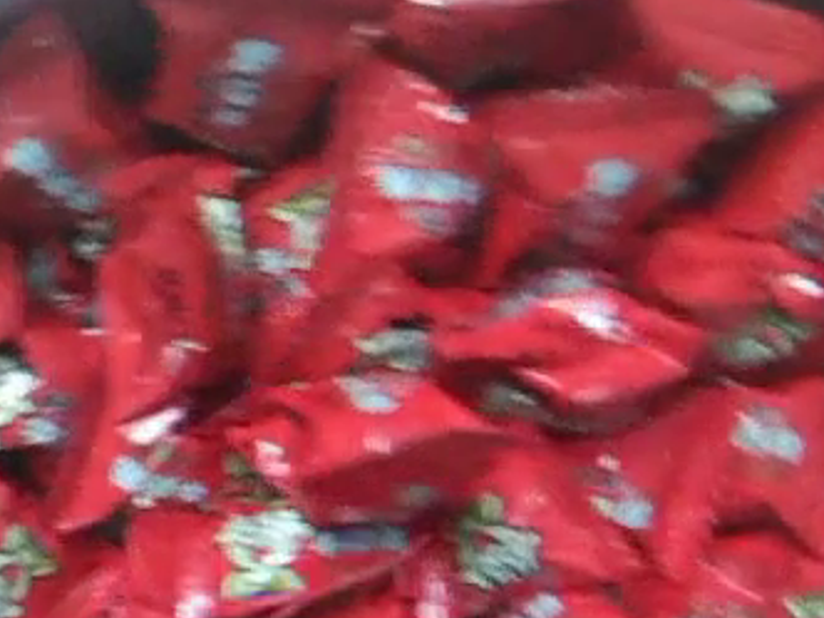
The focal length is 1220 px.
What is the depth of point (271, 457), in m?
0.161
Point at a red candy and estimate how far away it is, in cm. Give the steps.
Location: (256, 45)
Edge pixels: (162, 53), (334, 81)
Span in pixels = √((334 − 162)² + (81 − 53)²) = 174 px
Physical span ≈ 2.2 cm
Distance = focal length × physical span ÷ span in pixels = 1220 × 2.2 ÷ 174 = 15.4 cm
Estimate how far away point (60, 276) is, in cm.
17.4
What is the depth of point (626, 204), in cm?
16.3
